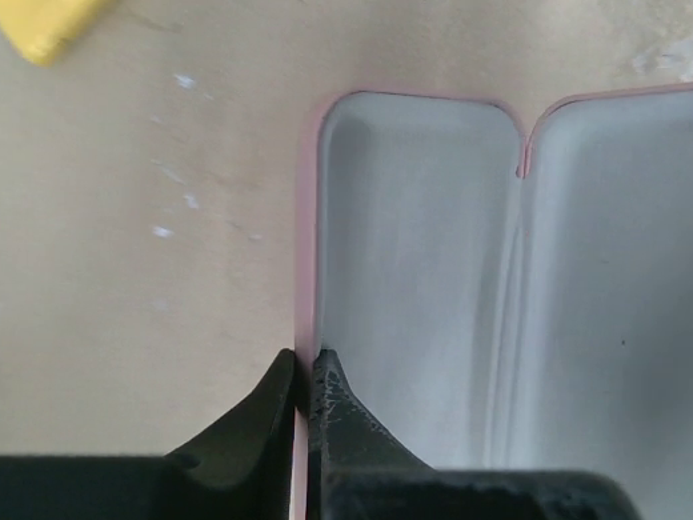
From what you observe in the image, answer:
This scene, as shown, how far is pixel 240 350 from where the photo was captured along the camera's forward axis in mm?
254

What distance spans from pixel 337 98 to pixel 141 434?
19.9 centimetres

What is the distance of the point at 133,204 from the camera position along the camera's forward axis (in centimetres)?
25.2

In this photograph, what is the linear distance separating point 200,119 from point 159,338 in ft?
0.361

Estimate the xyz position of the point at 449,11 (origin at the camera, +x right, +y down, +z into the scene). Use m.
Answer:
(0.043, -0.103, 0.217)

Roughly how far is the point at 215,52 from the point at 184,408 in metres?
0.175

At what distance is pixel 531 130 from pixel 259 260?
5.24 inches

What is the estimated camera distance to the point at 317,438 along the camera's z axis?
0.281 feet

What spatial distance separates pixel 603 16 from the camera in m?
0.209

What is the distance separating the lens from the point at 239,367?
0.255 m

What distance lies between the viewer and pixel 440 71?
0.726ft

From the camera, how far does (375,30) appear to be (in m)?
0.223

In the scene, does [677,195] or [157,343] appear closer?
[677,195]

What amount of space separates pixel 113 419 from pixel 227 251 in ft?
0.376

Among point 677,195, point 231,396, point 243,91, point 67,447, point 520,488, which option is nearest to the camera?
point 520,488

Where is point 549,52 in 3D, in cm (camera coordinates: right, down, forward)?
(8.3, -8.4, 21.3)

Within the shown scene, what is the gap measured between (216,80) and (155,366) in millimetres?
144

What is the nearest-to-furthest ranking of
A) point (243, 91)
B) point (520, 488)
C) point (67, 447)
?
1. point (520, 488)
2. point (243, 91)
3. point (67, 447)

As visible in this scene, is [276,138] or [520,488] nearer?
[520,488]

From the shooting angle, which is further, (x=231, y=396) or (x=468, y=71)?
(x=231, y=396)

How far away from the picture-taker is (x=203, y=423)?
263 mm

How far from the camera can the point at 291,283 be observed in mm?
244

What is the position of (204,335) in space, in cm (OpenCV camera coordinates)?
(-7.1, 3.8, 25.6)
